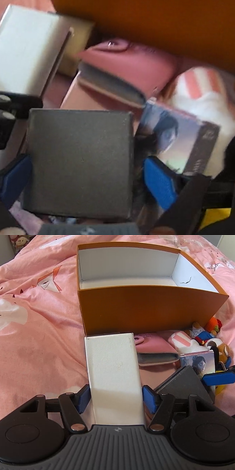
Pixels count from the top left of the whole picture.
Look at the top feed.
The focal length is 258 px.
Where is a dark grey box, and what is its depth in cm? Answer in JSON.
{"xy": [80, 156], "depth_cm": 14.4}
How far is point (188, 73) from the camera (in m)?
0.218
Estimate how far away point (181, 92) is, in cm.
20.8
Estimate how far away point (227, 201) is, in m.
0.079
